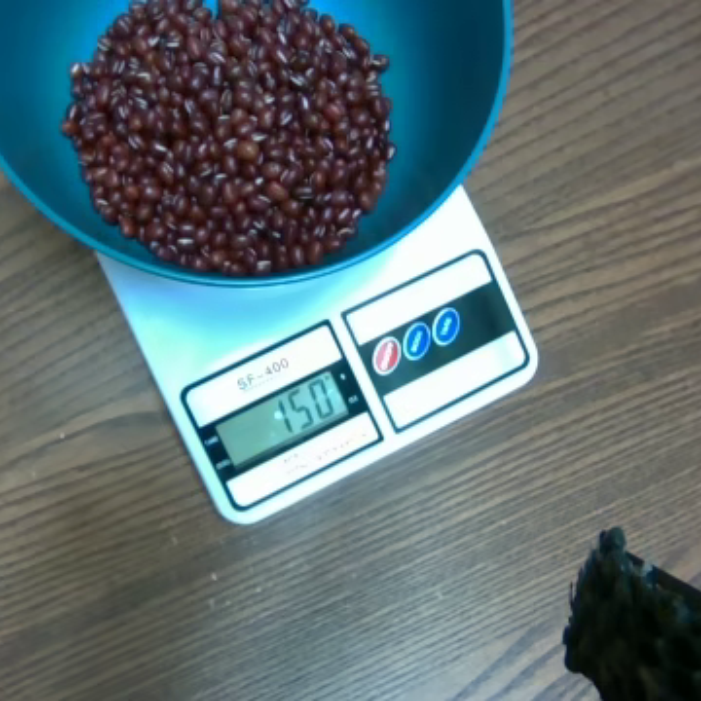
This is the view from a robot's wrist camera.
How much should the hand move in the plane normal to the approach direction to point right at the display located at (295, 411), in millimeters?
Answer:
The in-plane displacement from the gripper axis to the display located at (295, 411) amounts to 4 millimeters right and 65 millimeters down.
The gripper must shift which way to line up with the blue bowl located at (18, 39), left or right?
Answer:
Going by the photo, left.
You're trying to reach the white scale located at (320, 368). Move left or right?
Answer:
Should be right.
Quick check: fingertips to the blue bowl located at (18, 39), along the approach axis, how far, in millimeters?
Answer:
Roughly 164 millimeters.
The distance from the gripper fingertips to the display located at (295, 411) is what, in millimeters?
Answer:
approx 166 millimeters
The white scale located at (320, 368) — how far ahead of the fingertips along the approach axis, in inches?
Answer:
Around 6.3 inches forward.
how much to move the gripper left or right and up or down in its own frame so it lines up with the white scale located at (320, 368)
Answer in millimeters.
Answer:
The gripper should go 14 millimeters right and 48 millimeters down.
